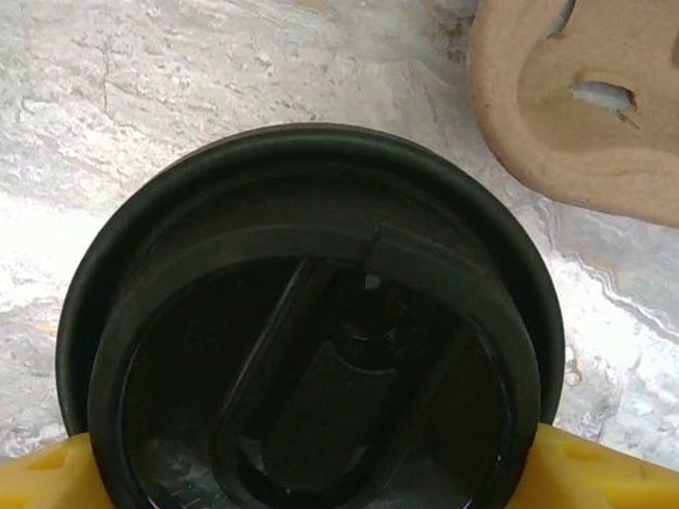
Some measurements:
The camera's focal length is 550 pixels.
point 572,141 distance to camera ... 15 centimeters
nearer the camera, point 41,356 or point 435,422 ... Point 435,422
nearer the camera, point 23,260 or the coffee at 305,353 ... The coffee at 305,353
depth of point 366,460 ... 8 centimeters
